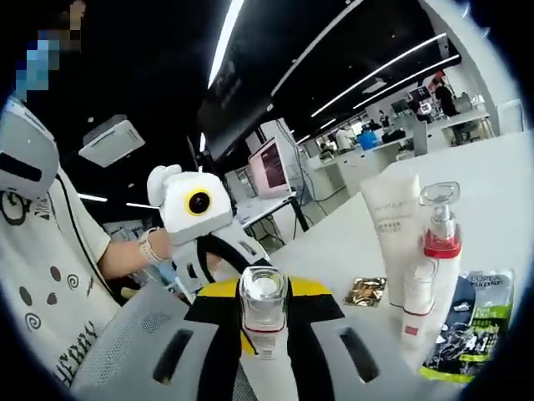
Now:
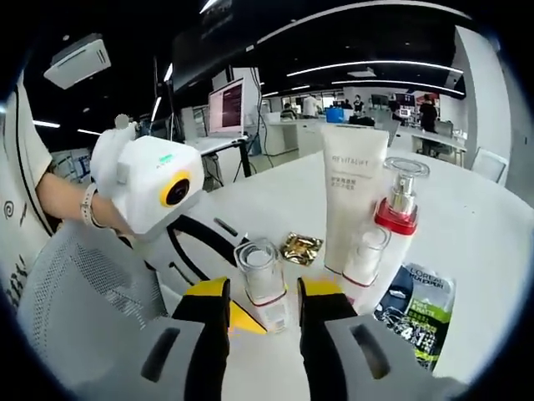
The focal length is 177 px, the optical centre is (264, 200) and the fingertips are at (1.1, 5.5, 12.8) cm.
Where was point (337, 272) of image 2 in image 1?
[400, 306]
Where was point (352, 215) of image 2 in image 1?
[404, 254]
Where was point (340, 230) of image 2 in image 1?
[396, 270]
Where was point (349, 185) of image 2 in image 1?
[395, 228]
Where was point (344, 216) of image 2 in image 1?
[397, 257]
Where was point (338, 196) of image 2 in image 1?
[389, 240]
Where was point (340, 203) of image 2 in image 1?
[392, 246]
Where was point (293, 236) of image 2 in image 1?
[358, 280]
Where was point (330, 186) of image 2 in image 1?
[380, 233]
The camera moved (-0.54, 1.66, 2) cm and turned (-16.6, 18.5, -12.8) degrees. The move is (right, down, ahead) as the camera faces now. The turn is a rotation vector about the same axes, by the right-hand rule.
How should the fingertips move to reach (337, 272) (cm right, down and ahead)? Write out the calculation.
In image 1: (400, 306)
Lens distortion: too large to triangulate
Depth by eye ≈ 17.8 cm
Right of the camera ≈ 8.3 cm
Down from the camera ≈ 8.2 cm
Offset = (right, down, depth) - fingertips = (8.3, 8.2, 17.8) - (1.1, 5.5, 12.8) = (7.2, 2.7, 5.0) cm
Between the fingers? no
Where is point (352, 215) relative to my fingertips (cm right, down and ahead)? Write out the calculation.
In image 1: (404, 254)
Lens distortion: too large to triangulate
Depth by eye ≈ 14.1 cm
Right of the camera ≈ 7.7 cm
Down from the camera ≈ 1.3 cm
Offset = (right, down, depth) - fingertips = (7.7, 1.3, 14.1) - (1.1, 5.5, 12.8) = (6.6, -4.2, 1.3) cm
Between the fingers? no
